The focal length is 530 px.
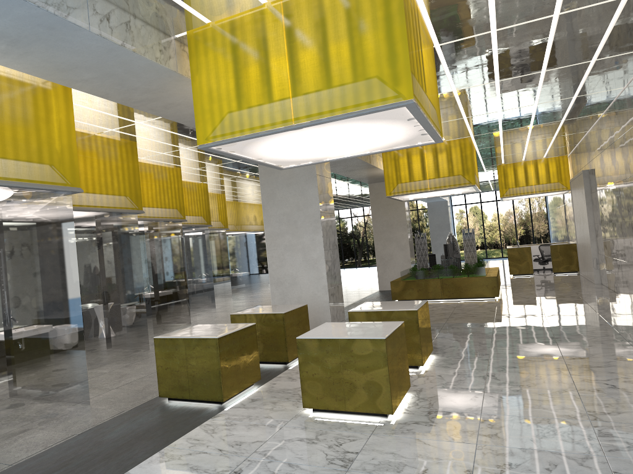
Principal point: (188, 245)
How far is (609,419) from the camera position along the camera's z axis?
260 inches

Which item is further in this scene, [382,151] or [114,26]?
[382,151]

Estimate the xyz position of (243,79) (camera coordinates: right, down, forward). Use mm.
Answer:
(798, -2376, 7580)

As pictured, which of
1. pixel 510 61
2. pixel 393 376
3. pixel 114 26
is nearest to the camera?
pixel 114 26

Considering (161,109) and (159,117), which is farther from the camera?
(159,117)

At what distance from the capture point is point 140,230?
2436 cm

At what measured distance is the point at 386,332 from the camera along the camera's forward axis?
7654mm

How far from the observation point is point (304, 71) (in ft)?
23.3

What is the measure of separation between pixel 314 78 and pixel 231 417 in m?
5.08

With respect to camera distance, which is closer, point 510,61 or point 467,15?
point 467,15

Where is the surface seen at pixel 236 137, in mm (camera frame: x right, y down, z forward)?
(706, -1561, 7678)

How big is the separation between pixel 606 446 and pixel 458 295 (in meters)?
14.7

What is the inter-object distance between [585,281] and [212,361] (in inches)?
830

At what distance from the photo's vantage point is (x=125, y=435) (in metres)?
7.66

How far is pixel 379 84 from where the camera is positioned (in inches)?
261

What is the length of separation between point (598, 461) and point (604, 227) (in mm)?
17370

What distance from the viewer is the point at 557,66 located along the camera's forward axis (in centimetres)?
1143

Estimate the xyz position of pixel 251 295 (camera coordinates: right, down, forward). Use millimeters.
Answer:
(3598, 2894, 29943)

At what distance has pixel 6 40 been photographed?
6502 mm

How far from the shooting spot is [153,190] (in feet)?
59.9

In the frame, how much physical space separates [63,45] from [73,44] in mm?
138

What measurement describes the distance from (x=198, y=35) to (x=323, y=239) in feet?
24.4

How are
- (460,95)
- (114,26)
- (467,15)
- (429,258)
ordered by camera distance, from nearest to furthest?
1. (114,26)
2. (467,15)
3. (460,95)
4. (429,258)
